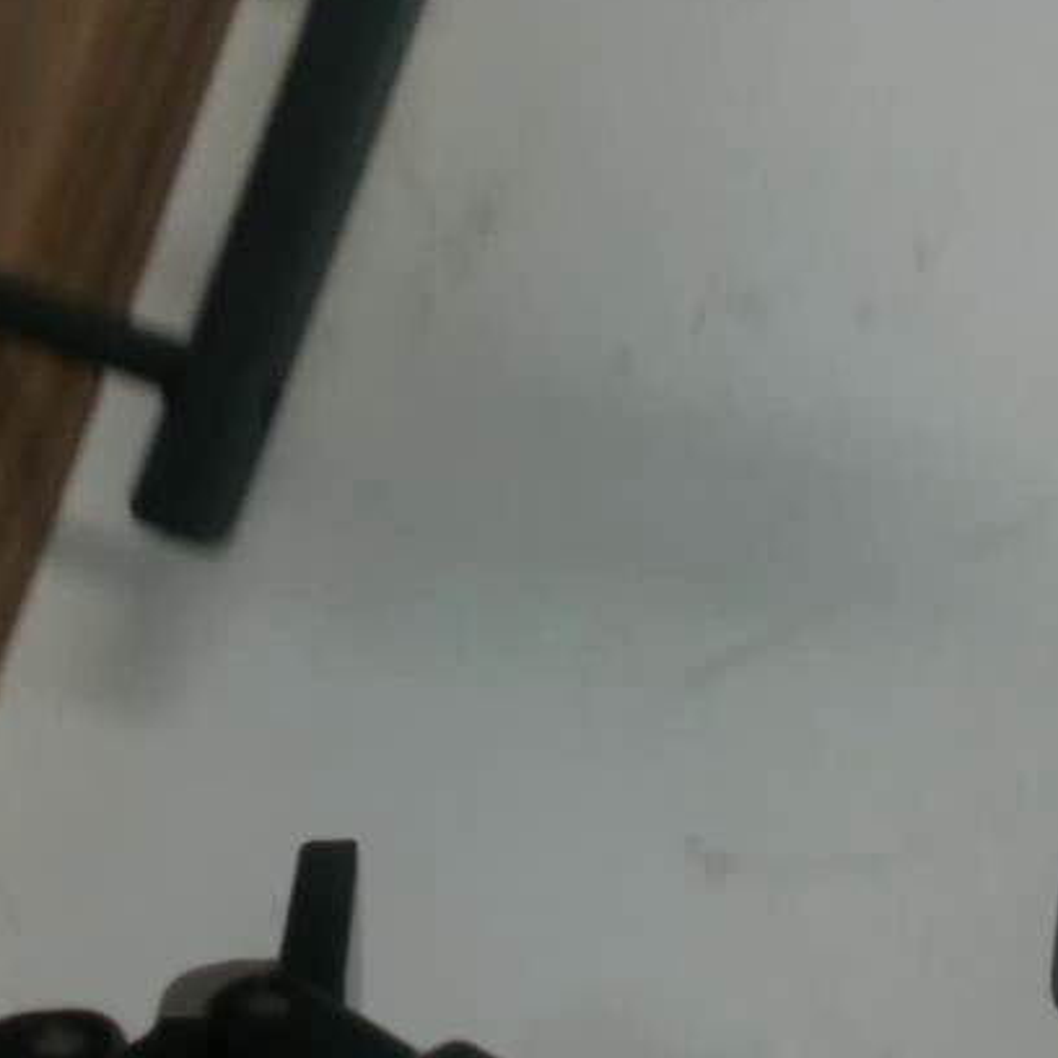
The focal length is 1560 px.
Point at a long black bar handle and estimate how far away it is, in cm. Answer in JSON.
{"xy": [359, 27], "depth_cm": 25.7}
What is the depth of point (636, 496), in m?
0.31
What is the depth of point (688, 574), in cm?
31.0
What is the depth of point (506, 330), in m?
0.32
